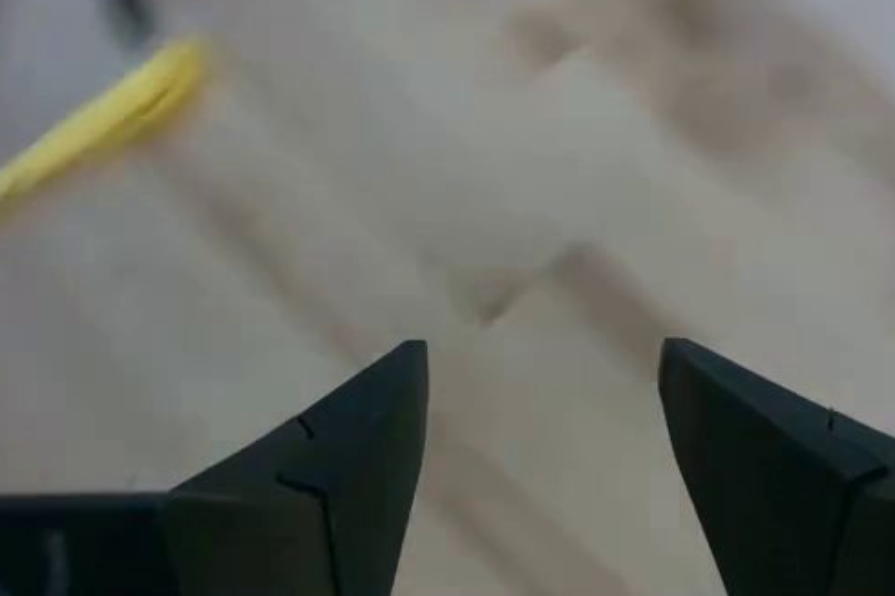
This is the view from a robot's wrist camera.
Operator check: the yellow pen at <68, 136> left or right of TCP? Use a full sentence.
The lateral correction needed for the yellow pen at <68, 136> is to the left.

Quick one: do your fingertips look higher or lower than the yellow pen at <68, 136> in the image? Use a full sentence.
The fingertips are lower in the image.

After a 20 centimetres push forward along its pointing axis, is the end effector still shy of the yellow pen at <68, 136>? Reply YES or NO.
NO

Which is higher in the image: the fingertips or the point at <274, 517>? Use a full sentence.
In the image, the fingertips appear higher than the point at <274, 517>.

